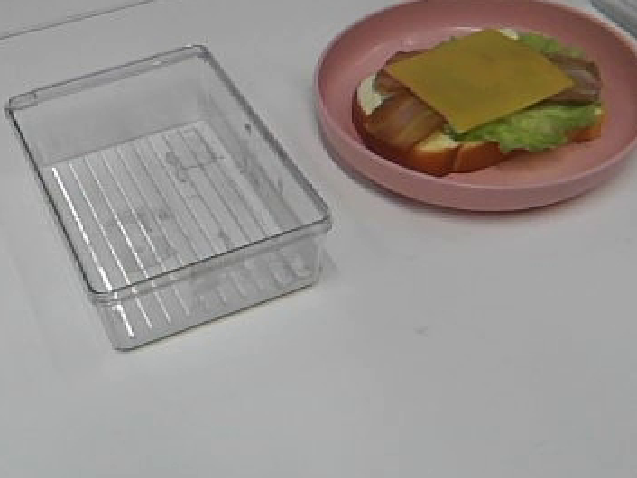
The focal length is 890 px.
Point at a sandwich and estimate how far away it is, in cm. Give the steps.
Position in the image: (462, 103)
Opposite edges: (358, 131), (597, 69)
Apparent span = √((597 − 358)² + (131 − 69)²) = 247 px
Real span ≈ 15.4 cm
Distance = focal length × real span ÷ apparent span = 890 × 15.4 ÷ 247 = 55.5 cm
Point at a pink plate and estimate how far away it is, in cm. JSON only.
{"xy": [531, 179], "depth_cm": 53.4}
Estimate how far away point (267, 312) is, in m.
0.485
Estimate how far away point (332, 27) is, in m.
0.669
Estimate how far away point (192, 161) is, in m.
0.573
